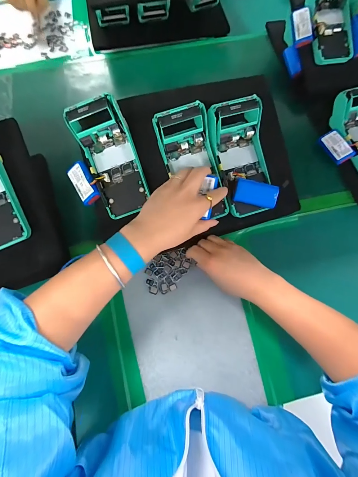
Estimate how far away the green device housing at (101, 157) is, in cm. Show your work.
Edge pixels: (84, 101), (137, 212)
Physical size ≈ 19.5 cm
Apparent size = √((137 - 84)² + (212 - 101)²) = 123 px
Focal length ≈ 230 px
Depth = focal length · physical size / apparent size = 230 · 19.5 / 123 = 36.5 cm
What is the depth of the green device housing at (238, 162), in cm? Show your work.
Edge pixels: (233, 99), (244, 217)
Physical size ≈ 18.1 cm
Apparent size = √((244 - 233)² + (217 - 99)²) = 119 px
Depth = focal length · physical size / apparent size = 230 · 18.1 / 119 = 35.0 cm
